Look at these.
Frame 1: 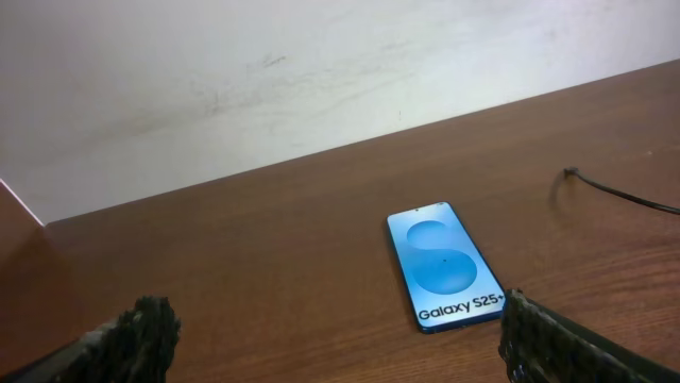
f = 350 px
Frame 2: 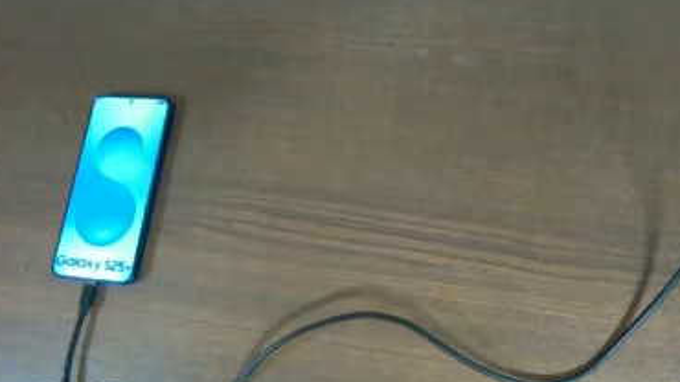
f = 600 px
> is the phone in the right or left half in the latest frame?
Left
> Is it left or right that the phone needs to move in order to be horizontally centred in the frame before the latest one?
Left
